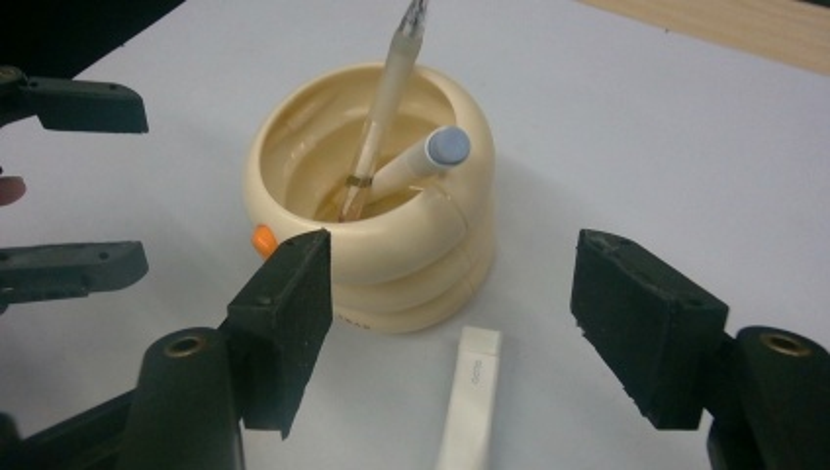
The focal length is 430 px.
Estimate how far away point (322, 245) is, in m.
0.09
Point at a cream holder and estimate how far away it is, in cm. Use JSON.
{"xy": [414, 251], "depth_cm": 14.6}
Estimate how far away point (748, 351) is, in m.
0.06
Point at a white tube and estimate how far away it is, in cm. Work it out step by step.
Pixel: (464, 445)
Edges: (450, 397), (492, 404)
Size in pixels = sqrt((492 - 450)^2 + (404 - 397)^2) = 43 px
Actual size: about 1.8 cm
Depth = focal length * actual size / size in pixels = 430 * 1.8 / 43 = 18.0 cm
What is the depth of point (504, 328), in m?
0.21
